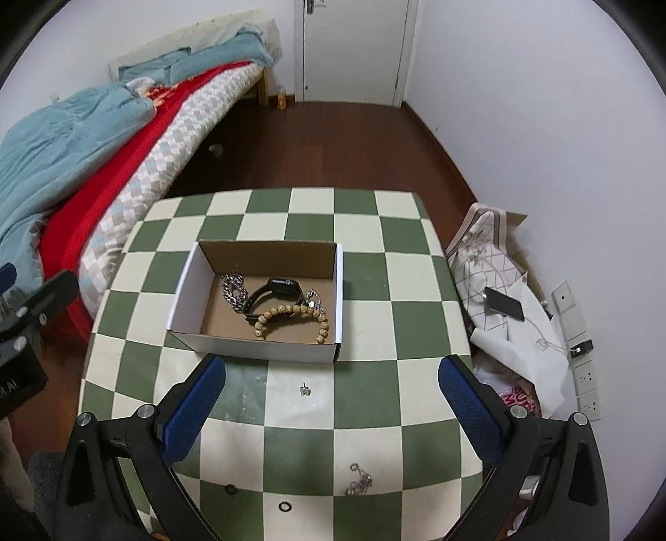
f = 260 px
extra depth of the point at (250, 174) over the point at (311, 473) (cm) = 97
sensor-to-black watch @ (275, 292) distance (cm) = 32
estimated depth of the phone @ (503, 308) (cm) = 60
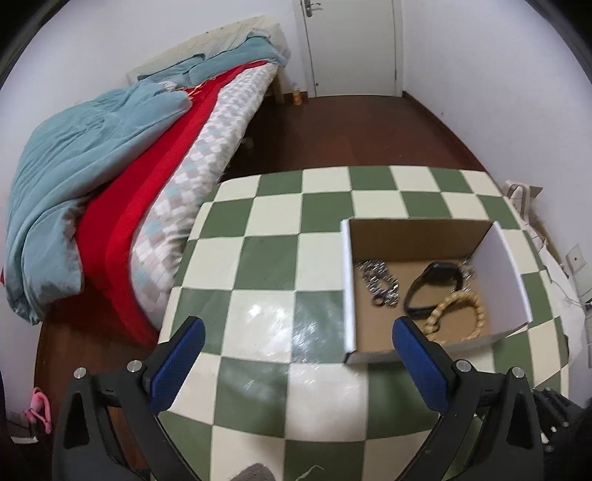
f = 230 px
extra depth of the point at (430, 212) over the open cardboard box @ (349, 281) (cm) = 12
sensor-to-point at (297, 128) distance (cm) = 142
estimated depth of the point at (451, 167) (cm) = 101
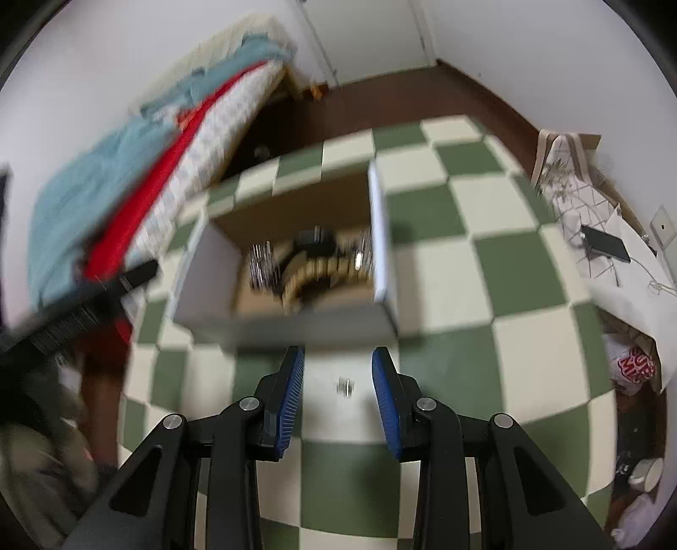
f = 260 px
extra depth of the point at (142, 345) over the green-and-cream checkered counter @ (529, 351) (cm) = 15
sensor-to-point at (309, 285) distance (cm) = 23
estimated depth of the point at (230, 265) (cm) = 27
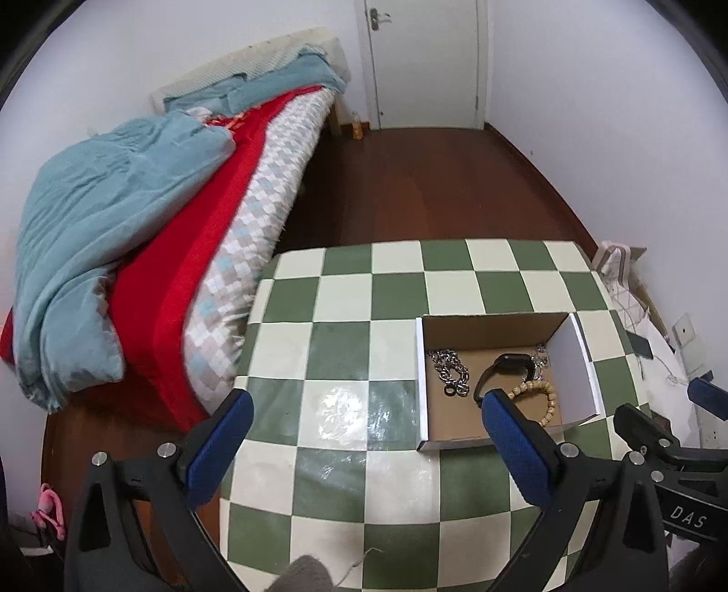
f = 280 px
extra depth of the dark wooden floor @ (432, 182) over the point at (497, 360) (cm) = 105
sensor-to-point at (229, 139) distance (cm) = 64
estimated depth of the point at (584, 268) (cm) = 37
